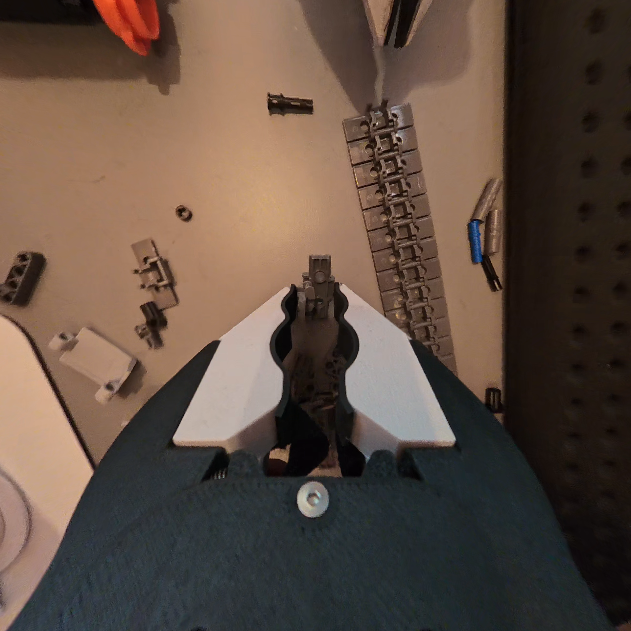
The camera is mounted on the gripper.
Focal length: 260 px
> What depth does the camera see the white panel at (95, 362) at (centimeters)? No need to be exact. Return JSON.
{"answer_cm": 15}
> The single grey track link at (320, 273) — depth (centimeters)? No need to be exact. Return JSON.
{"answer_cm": 14}
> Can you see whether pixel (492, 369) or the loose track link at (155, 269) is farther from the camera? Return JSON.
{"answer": "pixel (492, 369)"}
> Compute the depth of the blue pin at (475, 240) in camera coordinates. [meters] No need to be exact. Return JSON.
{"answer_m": 0.16}
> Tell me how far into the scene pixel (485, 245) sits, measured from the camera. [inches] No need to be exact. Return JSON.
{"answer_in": 6}
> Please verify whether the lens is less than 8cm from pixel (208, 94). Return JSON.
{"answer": false}
